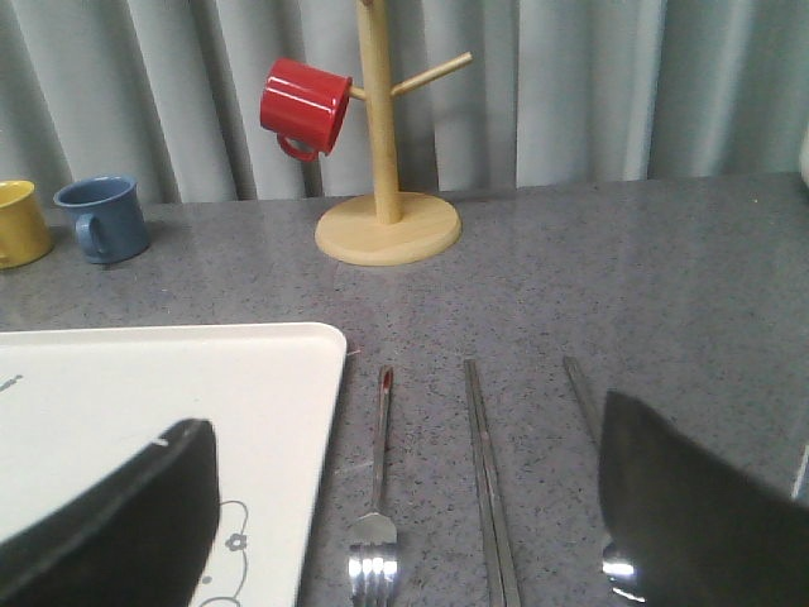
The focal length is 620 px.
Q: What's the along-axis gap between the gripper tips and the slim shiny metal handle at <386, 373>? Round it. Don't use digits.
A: thirty centimetres
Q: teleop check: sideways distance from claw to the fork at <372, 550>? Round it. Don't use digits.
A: two centimetres to the left
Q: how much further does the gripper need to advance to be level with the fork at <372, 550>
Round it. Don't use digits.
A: sixteen centimetres
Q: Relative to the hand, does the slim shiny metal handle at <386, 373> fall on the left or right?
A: left
